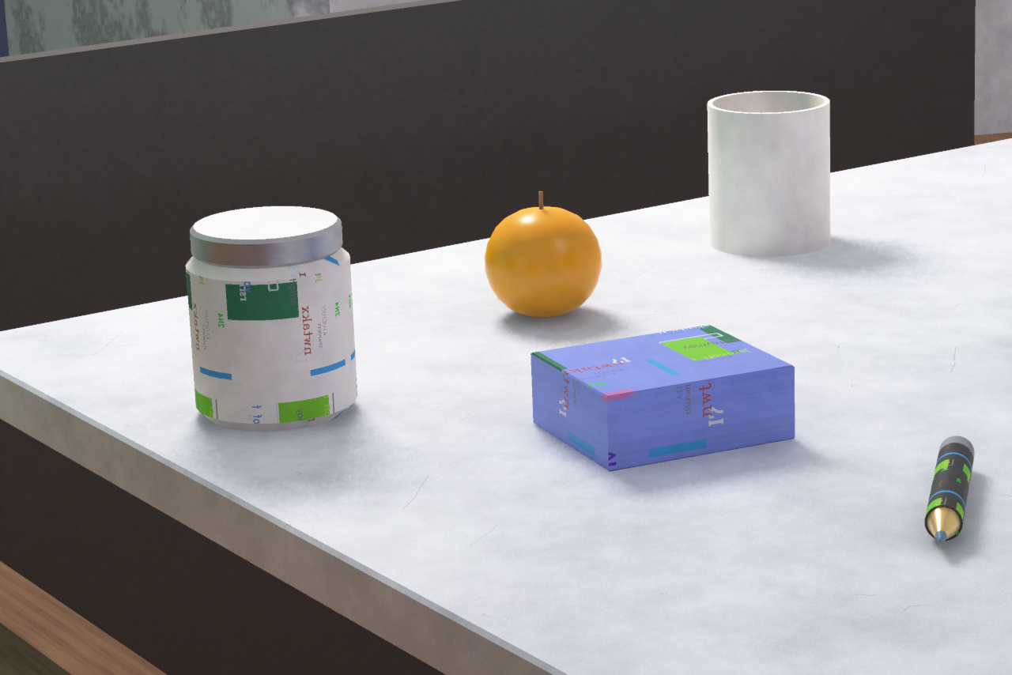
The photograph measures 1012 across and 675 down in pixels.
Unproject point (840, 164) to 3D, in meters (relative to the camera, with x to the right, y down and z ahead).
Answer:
(0.269, -0.140, 2.171)

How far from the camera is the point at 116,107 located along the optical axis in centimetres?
180.8

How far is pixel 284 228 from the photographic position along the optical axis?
134.9cm

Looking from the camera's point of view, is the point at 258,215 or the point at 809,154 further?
the point at 809,154

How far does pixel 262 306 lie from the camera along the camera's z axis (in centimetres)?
133.2

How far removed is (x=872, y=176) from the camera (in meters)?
1.869

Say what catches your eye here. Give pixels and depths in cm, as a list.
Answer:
- box [662,397]: 127.5 cm
- marker [949,488]: 118.2 cm

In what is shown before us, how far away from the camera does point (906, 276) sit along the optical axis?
160.3 centimetres

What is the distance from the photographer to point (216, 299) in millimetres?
1338

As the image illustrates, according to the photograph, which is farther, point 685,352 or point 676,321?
point 676,321

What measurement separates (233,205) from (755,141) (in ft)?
1.350

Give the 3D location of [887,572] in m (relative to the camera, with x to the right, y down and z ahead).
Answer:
(0.160, 0.099, 1.132)

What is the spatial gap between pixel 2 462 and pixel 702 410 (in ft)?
2.248

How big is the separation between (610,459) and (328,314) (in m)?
0.172

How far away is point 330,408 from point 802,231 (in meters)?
0.418

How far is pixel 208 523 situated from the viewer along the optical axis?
1.287 m

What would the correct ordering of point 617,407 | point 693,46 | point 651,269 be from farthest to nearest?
1. point 693,46
2. point 651,269
3. point 617,407

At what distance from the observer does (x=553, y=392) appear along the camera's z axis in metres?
1.321
